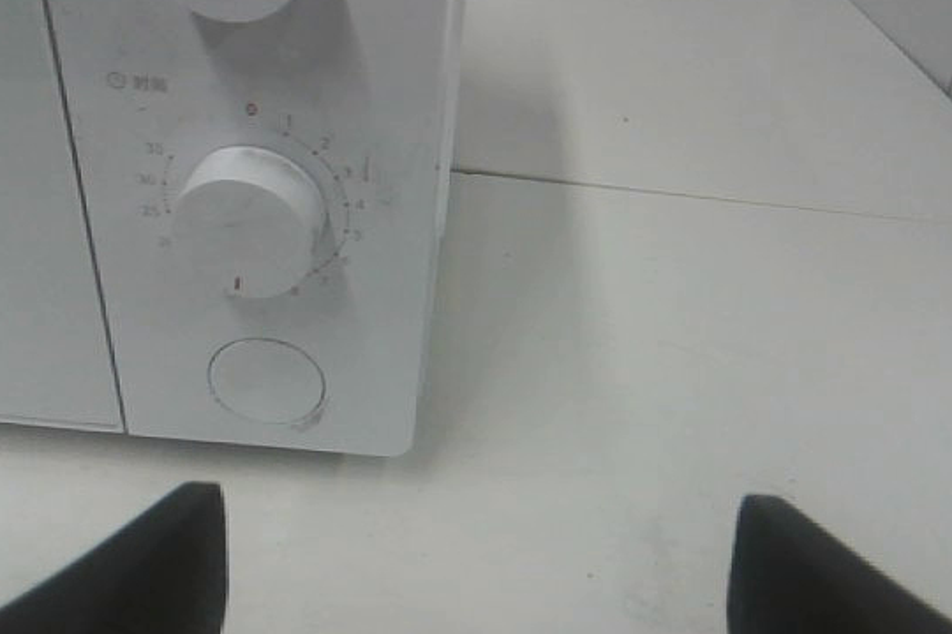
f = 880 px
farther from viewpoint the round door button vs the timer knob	The round door button
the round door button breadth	3.5 centimeters
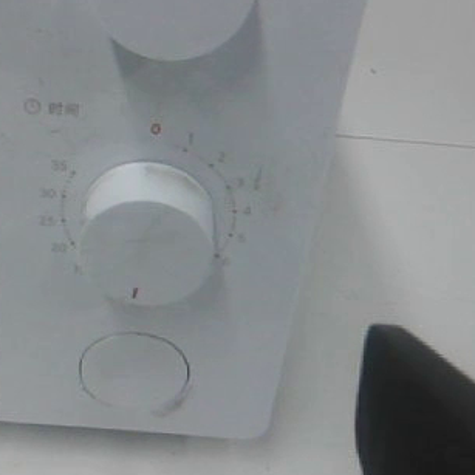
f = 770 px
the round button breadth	3.5 centimeters
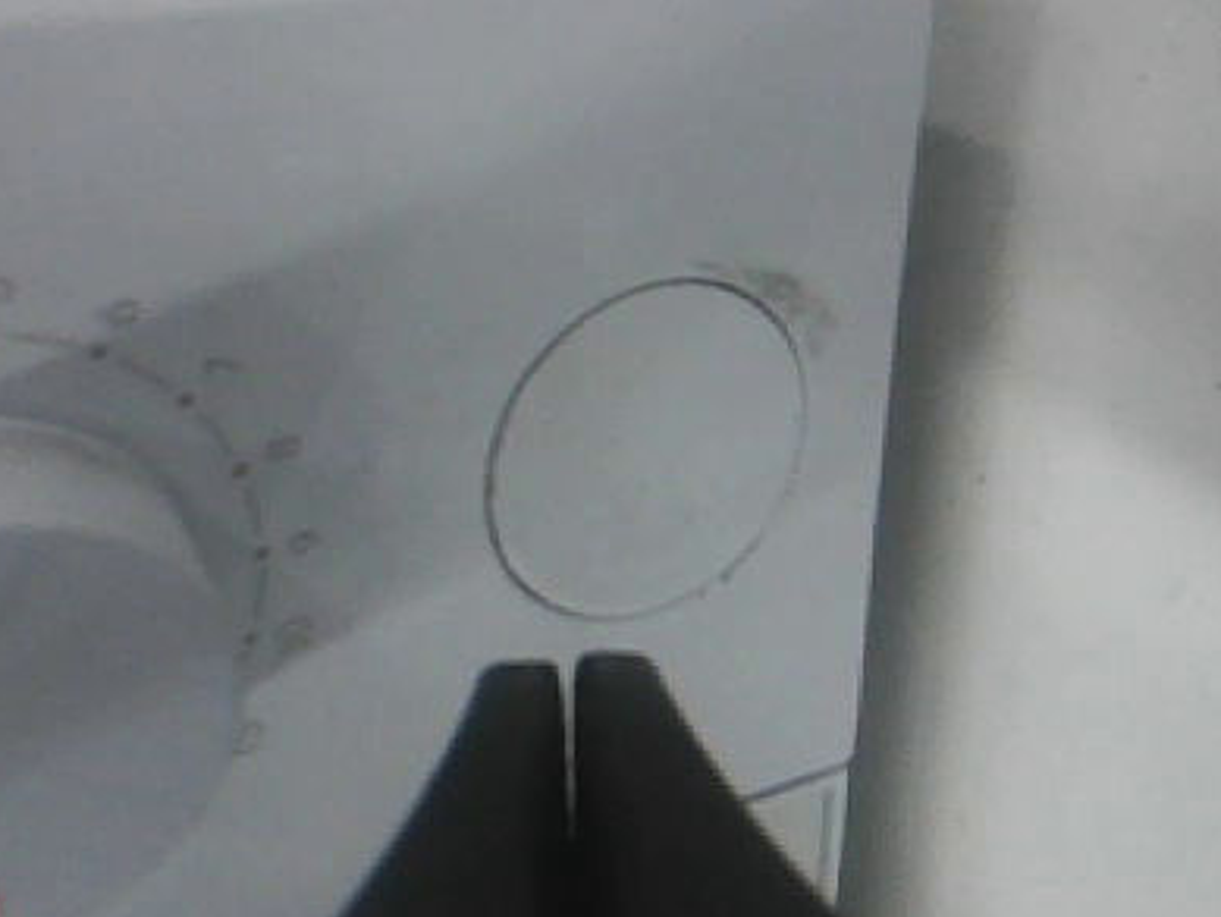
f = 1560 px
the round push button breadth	3.6 centimeters
